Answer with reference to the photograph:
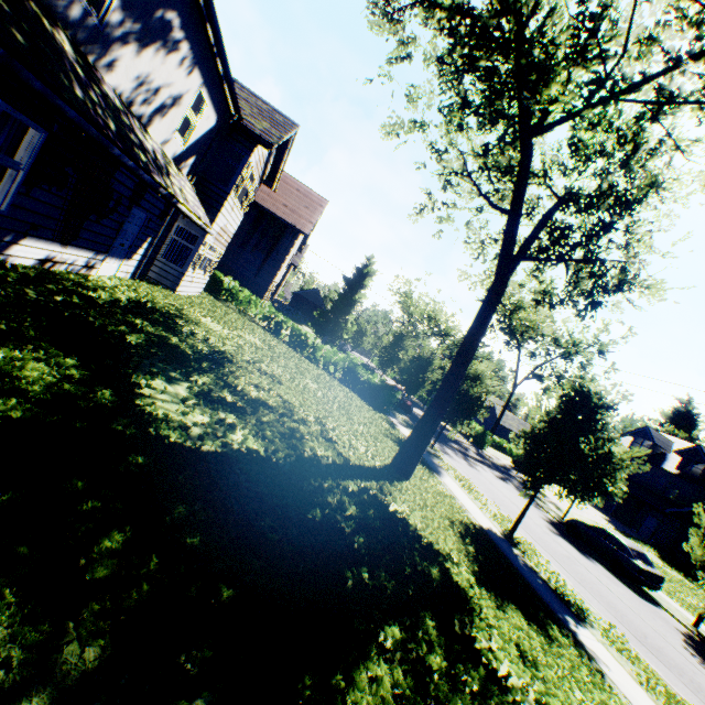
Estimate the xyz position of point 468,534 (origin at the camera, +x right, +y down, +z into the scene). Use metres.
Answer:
(3.56, 5.59, 10.81)

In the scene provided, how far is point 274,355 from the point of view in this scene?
652 inches

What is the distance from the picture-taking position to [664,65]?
332 inches

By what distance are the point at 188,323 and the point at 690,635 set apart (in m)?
23.6

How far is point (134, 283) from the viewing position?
11.7 meters

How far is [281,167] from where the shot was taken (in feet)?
55.1

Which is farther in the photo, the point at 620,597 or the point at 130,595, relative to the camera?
the point at 620,597

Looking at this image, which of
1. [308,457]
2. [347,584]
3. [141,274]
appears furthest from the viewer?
[141,274]

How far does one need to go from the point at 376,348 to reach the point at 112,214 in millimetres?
70882

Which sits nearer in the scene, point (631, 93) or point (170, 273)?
point (631, 93)

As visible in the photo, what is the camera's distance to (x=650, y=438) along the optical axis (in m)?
37.7

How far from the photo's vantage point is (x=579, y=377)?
13.3m

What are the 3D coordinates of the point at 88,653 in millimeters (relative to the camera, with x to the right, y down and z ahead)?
(-1589, 1815, 2123)

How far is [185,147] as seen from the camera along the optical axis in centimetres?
1077

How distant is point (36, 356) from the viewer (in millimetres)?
4637

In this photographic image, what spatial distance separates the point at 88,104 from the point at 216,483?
5.72 meters

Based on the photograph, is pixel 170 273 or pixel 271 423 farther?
pixel 170 273

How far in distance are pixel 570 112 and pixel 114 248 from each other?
1257 centimetres

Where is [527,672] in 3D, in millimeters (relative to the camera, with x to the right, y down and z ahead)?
(2676, 4904, 5402)

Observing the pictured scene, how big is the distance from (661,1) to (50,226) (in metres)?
15.0

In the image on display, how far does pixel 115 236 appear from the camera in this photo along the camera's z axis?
9773mm

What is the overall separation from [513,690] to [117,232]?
12736mm

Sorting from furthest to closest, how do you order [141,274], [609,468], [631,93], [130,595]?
1. [609,468]
2. [141,274]
3. [631,93]
4. [130,595]
